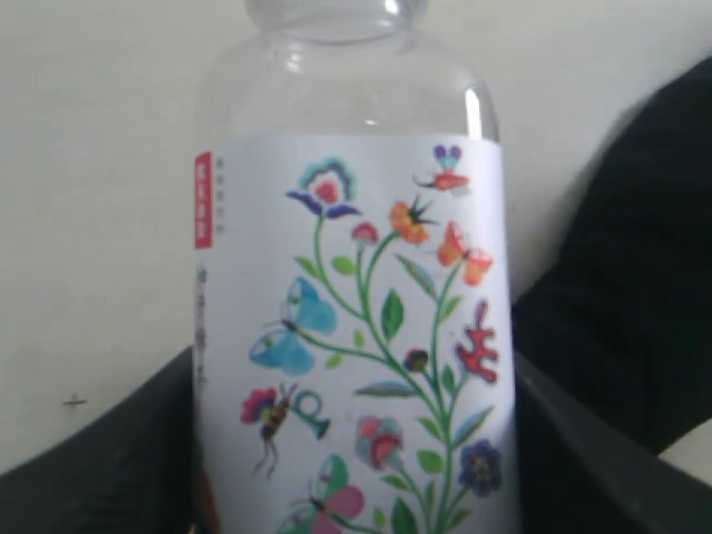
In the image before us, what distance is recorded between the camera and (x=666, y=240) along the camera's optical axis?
1.006ft

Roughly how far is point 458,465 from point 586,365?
0.24m

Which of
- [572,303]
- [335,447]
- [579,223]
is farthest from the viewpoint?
[579,223]

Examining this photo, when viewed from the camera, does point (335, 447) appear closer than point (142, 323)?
Yes

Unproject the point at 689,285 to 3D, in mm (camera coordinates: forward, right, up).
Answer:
(295, 176, -10)

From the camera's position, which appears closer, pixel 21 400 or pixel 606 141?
pixel 21 400

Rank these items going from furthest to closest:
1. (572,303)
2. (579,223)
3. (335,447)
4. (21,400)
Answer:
(579,223) > (572,303) > (21,400) > (335,447)

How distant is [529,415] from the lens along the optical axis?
0.09m

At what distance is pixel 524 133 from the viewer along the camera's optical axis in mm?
385

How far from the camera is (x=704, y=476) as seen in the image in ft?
1.21

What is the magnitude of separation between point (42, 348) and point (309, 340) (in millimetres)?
228

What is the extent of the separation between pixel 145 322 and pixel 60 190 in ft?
0.26

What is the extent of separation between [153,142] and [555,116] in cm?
27.8

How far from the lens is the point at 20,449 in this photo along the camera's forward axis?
0.25 m

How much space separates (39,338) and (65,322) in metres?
0.01

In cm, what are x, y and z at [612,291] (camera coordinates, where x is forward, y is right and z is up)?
(30.6, 14.1, -1.3)

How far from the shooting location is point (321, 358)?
0.08m

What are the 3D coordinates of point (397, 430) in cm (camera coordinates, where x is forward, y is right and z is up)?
(7.8, 0.6, -2.3)

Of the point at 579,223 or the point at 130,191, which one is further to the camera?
the point at 579,223

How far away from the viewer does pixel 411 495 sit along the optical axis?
0.221 feet

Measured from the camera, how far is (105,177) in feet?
0.93

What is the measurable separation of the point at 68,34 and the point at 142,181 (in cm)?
9.1

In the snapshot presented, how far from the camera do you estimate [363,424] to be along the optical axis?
0.08 meters
